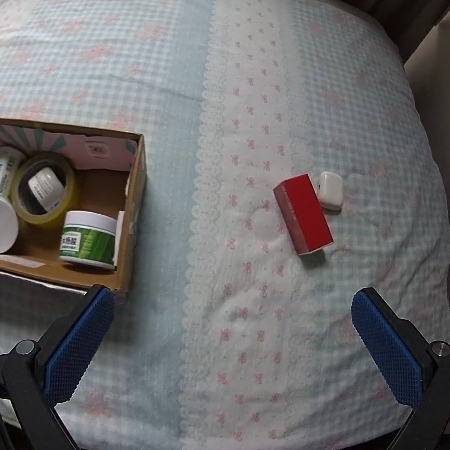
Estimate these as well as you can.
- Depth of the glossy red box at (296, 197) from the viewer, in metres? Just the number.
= 0.377
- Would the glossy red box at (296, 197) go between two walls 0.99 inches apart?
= no
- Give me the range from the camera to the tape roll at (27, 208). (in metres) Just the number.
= 0.291
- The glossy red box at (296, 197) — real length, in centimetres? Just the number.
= 10.3
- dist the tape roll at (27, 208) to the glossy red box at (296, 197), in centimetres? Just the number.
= 36.0
